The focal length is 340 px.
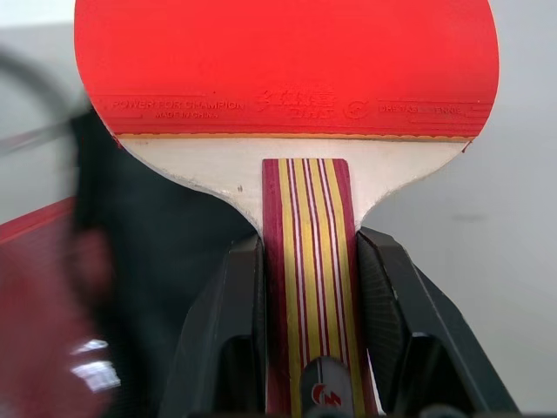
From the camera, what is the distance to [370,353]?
0.077m

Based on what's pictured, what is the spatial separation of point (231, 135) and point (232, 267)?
0.043 meters

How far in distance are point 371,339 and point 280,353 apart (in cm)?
2.1

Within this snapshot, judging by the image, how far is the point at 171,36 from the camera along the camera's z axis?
96 millimetres

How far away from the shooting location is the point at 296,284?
3.17 inches

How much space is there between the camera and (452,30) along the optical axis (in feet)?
0.348

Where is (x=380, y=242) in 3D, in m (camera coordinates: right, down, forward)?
(0.026, 0.008, 0.082)

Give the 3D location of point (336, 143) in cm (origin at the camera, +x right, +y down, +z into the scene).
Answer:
(1.8, -2.0, 10.2)

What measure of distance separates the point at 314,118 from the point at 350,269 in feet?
0.148

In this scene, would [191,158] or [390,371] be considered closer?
[390,371]

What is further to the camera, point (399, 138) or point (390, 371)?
point (399, 138)

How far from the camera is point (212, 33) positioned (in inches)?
3.81

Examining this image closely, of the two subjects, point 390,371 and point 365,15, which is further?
point 365,15

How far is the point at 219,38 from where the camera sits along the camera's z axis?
0.318ft

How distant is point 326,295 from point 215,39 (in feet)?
0.250

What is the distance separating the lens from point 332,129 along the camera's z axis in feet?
0.333

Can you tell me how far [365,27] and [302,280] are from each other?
0.253 feet

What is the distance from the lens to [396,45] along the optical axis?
10.3 cm

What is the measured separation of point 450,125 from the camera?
10.8 centimetres

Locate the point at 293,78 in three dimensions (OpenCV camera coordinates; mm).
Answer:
(6, -38, 100)

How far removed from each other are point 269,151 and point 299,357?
5.5 centimetres
